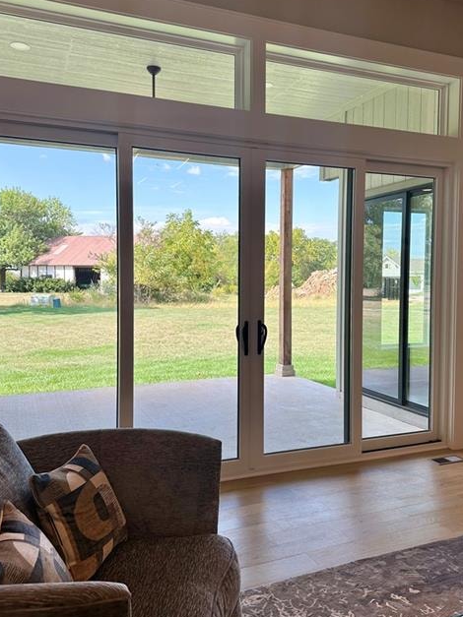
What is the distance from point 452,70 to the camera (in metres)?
3.76

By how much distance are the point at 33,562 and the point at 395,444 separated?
3366mm

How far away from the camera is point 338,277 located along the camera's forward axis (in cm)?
371

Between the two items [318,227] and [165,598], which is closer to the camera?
[165,598]

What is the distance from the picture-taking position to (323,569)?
2.32 meters

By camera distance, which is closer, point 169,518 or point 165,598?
point 165,598

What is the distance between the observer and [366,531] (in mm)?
2657

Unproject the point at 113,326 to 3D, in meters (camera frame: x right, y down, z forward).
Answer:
(-0.76, 0.11, 3.13)

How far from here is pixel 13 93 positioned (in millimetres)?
2709

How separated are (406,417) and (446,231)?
1615 mm

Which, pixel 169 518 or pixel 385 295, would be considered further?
pixel 385 295

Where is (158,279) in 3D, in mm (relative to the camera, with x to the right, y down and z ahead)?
(-490, -193, 3230)

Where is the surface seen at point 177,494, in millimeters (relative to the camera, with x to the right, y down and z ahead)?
(-185, 645, 1698)

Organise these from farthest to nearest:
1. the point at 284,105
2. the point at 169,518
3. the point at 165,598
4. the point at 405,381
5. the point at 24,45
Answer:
the point at 405,381 > the point at 284,105 > the point at 24,45 > the point at 169,518 > the point at 165,598

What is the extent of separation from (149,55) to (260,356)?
215 cm

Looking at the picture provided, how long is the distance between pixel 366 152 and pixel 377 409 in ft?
6.89

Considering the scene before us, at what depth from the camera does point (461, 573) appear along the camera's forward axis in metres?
2.27

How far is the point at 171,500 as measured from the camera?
1692 mm

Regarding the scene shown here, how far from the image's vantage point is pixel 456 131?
3.85m

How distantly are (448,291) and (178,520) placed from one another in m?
3.14

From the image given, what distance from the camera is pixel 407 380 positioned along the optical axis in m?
4.16

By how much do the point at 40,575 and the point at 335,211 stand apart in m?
3.10

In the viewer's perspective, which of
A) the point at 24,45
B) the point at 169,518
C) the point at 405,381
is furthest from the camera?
the point at 405,381
